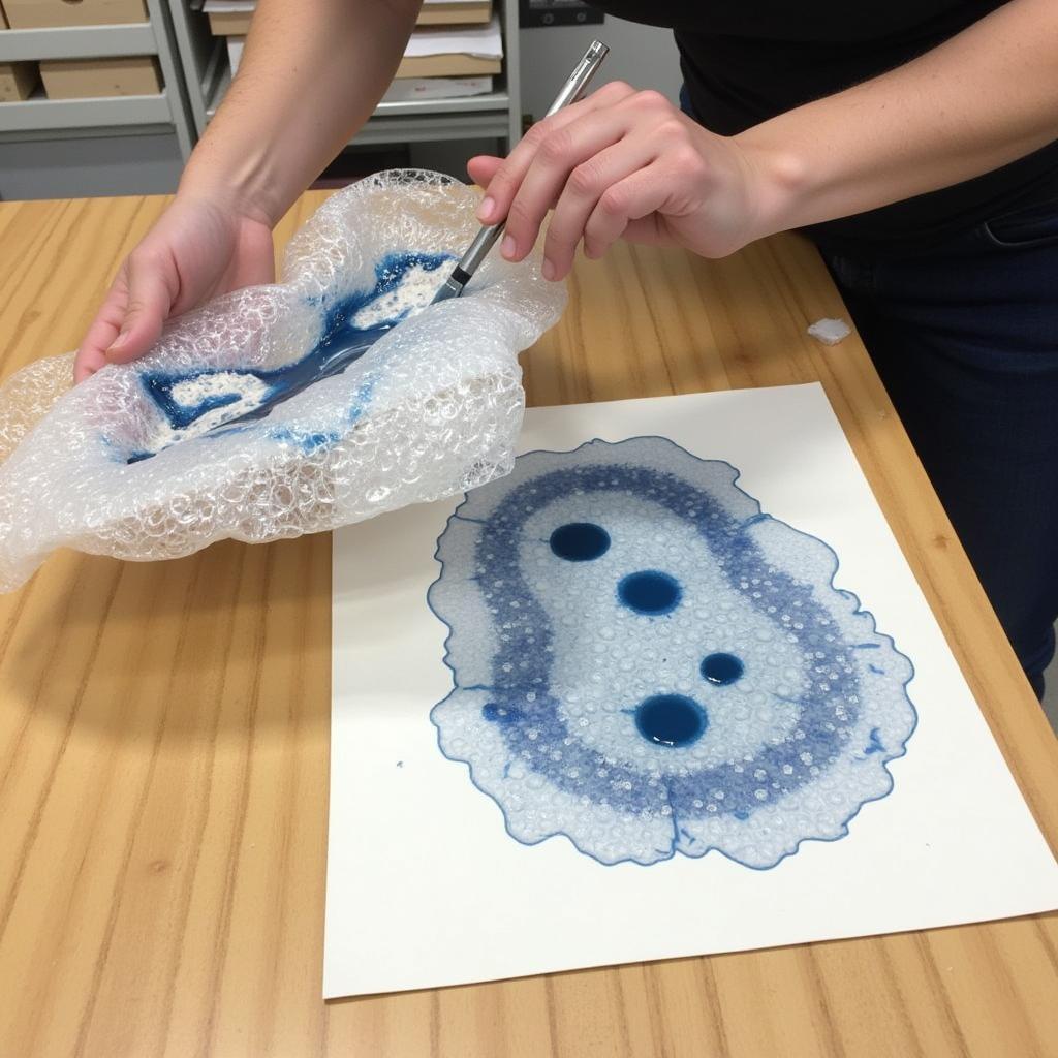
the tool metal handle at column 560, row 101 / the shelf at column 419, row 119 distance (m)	0.721
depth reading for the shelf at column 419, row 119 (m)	1.579
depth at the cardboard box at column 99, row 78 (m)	1.564
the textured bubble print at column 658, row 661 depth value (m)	0.819
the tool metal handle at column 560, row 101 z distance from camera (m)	0.888
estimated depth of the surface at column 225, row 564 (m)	0.867
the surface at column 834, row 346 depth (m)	0.960
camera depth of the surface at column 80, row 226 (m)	1.073
